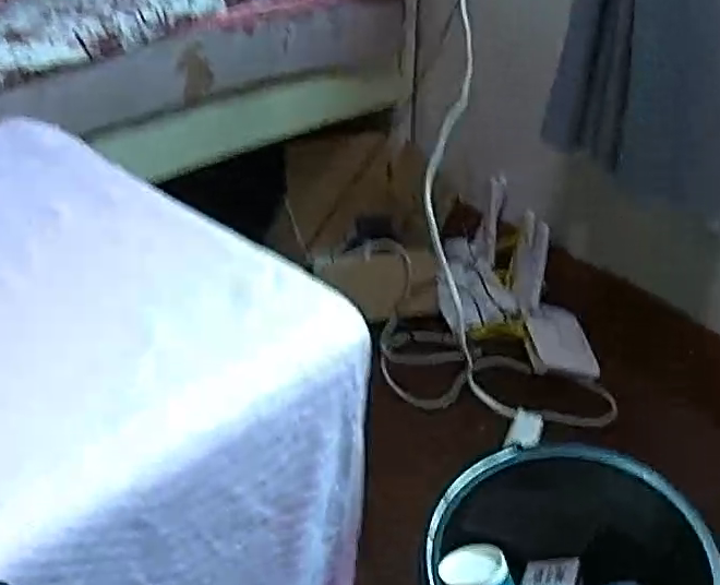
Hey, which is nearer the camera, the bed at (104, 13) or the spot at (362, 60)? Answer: The bed at (104, 13)
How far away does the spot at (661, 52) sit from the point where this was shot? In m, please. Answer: 0.697 meters
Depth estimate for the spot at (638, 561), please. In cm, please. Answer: 52.5 centimeters
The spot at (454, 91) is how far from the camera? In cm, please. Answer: 116.7 centimeters
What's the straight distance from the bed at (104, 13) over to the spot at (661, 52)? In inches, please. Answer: 26.8 inches
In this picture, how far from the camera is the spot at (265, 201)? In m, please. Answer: 1.219 meters
